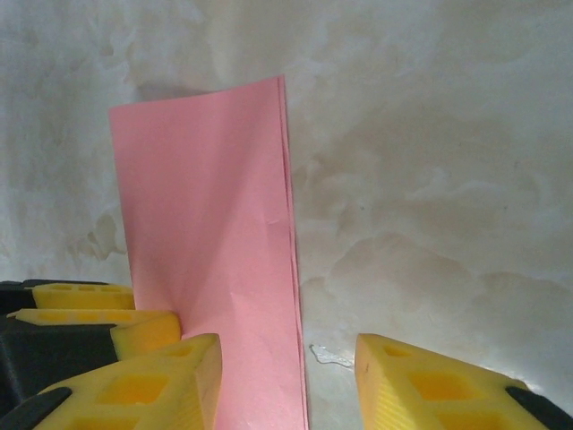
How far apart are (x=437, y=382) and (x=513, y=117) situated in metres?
0.066

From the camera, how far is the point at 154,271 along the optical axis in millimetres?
184

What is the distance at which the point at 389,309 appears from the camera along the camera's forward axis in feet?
0.377

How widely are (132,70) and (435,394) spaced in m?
0.186

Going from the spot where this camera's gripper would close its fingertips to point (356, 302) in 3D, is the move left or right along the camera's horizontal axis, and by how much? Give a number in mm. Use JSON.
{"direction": "right", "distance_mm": 24}

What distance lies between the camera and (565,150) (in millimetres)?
82

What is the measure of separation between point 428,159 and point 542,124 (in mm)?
27

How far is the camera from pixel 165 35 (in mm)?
158

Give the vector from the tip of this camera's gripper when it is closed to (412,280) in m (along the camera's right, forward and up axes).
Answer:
(0.038, 0.016, 0.016)

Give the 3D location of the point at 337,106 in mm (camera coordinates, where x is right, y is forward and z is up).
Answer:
(17, 114, 37)

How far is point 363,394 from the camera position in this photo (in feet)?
0.285

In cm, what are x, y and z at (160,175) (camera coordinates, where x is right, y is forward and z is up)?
(-6.3, 17.5, 2.2)

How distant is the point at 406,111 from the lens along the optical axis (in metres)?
0.102

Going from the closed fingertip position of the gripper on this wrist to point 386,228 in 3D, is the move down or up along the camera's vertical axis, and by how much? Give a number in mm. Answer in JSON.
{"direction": "up", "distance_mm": 32}

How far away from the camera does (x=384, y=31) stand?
0.335 feet

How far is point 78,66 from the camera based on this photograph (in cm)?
20.6

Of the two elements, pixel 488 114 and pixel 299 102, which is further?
pixel 299 102

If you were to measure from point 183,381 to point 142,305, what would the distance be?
0.431 feet

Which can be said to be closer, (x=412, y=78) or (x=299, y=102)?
(x=412, y=78)

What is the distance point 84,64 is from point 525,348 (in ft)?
0.804

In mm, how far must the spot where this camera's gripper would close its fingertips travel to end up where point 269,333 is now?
58

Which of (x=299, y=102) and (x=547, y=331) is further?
(x=299, y=102)

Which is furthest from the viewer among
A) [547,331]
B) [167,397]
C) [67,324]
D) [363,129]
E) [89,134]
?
[89,134]

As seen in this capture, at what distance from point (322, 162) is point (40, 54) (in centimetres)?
22.8

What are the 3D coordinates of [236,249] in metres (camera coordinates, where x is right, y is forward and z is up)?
(-0.022, 0.152, -0.013)

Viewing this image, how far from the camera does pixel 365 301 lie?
120 millimetres

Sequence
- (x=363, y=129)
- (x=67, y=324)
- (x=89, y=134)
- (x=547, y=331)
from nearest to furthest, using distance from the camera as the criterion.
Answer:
(x=547, y=331) → (x=363, y=129) → (x=67, y=324) → (x=89, y=134)
